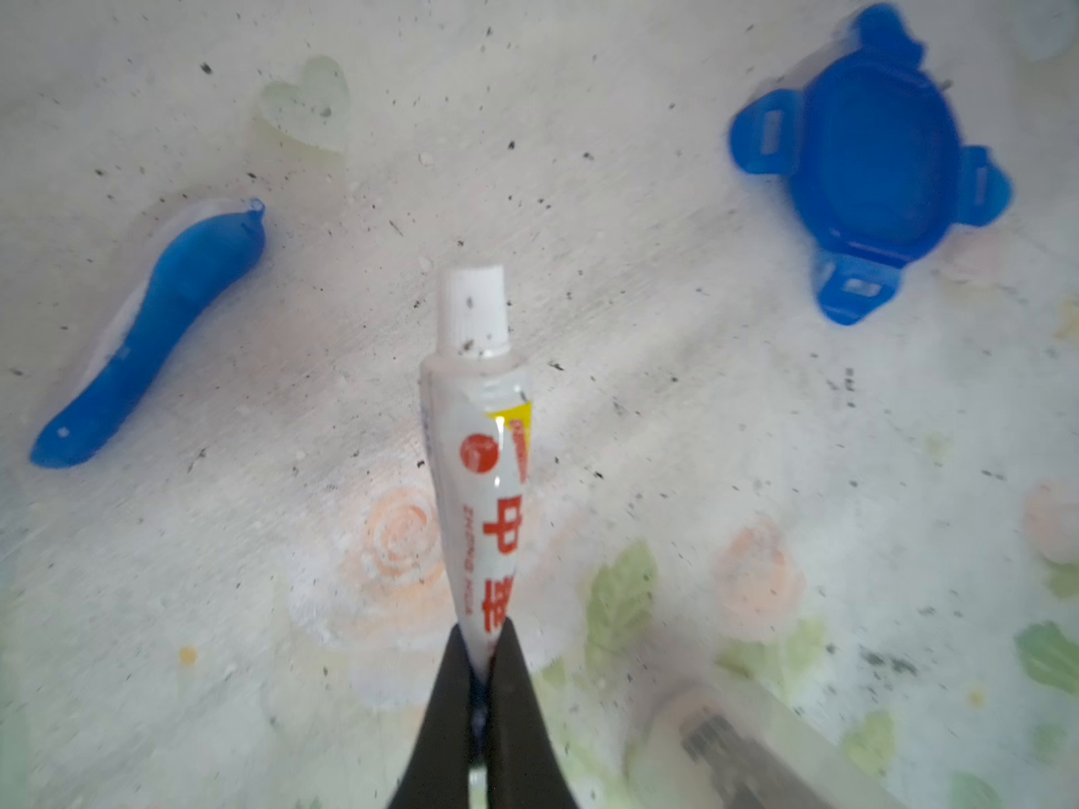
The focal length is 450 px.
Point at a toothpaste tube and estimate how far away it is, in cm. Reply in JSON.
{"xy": [493, 411], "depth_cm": 6.7}
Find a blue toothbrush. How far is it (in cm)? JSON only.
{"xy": [206, 245], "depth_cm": 15.1}
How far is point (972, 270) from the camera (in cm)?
21.1
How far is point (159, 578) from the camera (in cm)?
16.5
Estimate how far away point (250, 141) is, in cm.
16.7
